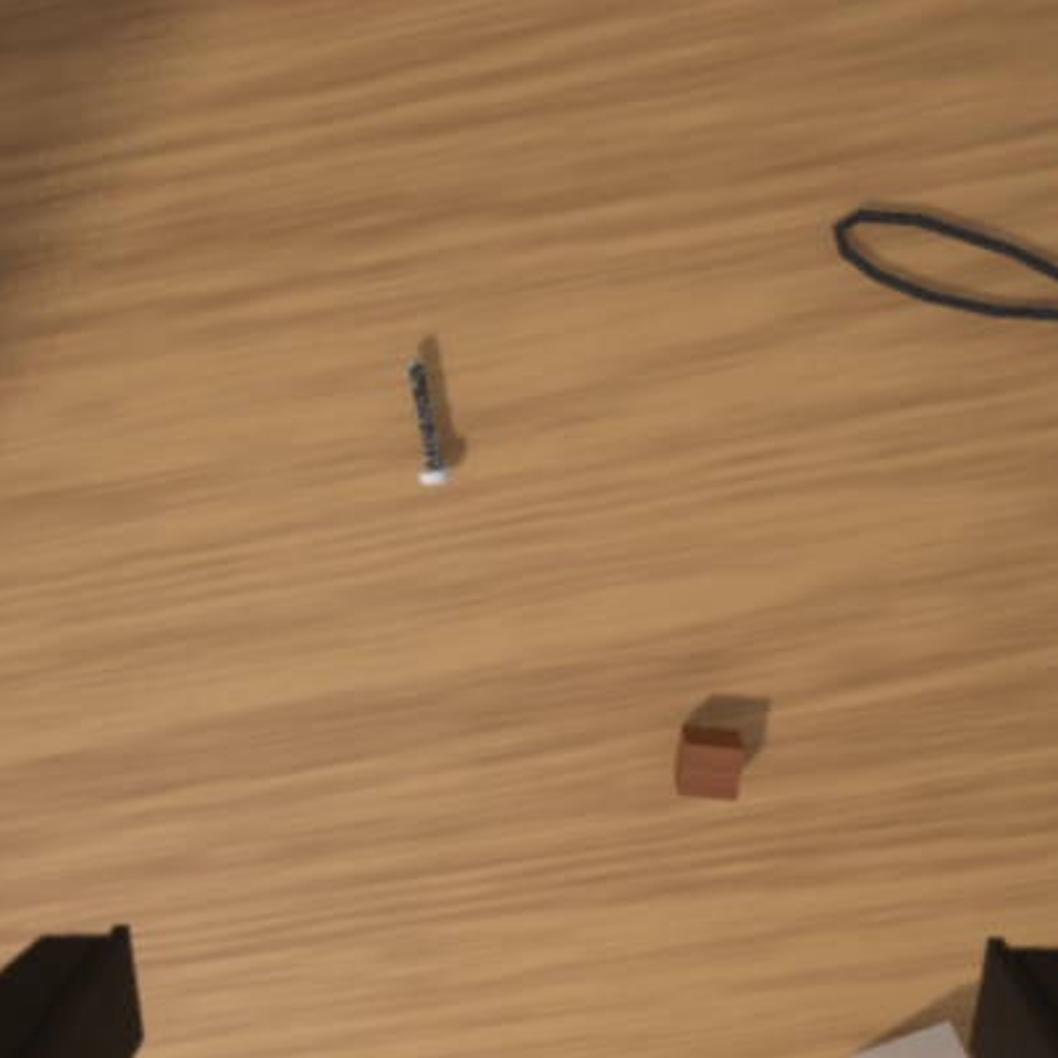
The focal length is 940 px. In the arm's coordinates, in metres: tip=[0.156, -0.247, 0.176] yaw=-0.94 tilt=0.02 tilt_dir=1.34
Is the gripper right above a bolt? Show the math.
Bolt: at (426, 429)
Where the gripper would land: (581, 461)
Error right in the picture ≈ -0.046 m
Error up in the picture ≈ 0.010 m
Picture right, in the arm's axes = (cos(yaw), sin(yaw)) = (cos(-0.94), sin(-0.94)) = (0.590, -0.808)
Picture up, in the arm's axes = (-sin(yaw), cos(yaw)) = (0.808, 0.590)
Move = error right × picture right + error up × picture up = -0.046 × (0.590, -0.808) + 0.010 × (0.808, 0.590) = (-0.019, 0.043) m
Target = tip + move = (0.156, -0.247) + (-0.019, 0.043) = (0.137, -0.204) m
Distance to move = √((-0.019)² + 0.043²) = 0.047 m
Lined up (within 0.02 m)? 0.047 ≥ 0.02, so no
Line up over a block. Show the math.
Block: at (710, 762)
Where the gripper would land: (581, 461)
Error right in the picture ≈ 0.042 m
Error up in the picture ≈ -0.093 m
Picture right, in the arm's axes = (cos(yaw), sin(yaw)) = (cos(-0.94), sin(-0.94)) = (0.590, -0.808)
Picture up, in the arm's axes = (-sin(yaw), cos(yaw)) = (0.808, 0.590)
Move = error right × picture right + error up × picture up = 0.042 × (0.590, -0.808) + (-0.093) × (0.808, 0.590) = (-0.050, -0.089) m
Target = tip + move = (0.156, -0.247) + (-0.050, -0.089) = (0.106, -0.336) m
Distance to move = √((-0.050)² + (-0.089)²) = 0.102 m
Lined up before moving (within 0.02 m)? 0.102 ≥ 0.02, so no
